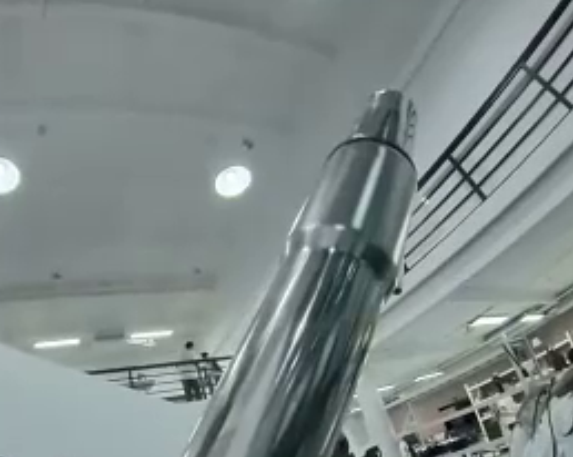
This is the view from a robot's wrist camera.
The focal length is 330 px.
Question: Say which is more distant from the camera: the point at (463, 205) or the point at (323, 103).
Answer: The point at (323, 103).

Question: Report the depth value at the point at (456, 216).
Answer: ~13.4 feet.

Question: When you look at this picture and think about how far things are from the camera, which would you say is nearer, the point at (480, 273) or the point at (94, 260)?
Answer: The point at (480, 273).

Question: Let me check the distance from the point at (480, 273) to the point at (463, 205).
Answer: ~2.6 feet.

